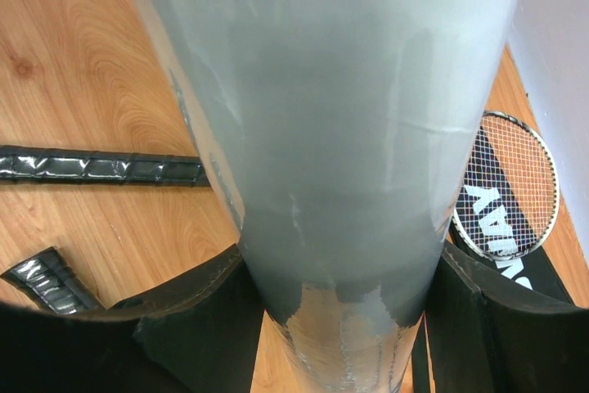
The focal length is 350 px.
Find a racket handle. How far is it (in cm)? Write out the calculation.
Pixel: (29, 164)
Opposite edges: (103, 183), (105, 152)
Size in pixels = √((105 − 103)² + (183 − 152)²) = 31 px
Physical size ≈ 2.2 cm
Distance = focal length × physical size ÷ size in pixels = 350 × 2.2 ÷ 31 = 24.8 cm
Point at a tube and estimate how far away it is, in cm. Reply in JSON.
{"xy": [330, 89], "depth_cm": 5.1}
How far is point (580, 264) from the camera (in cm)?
59.1
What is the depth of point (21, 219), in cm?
23.7
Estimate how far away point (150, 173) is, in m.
0.259
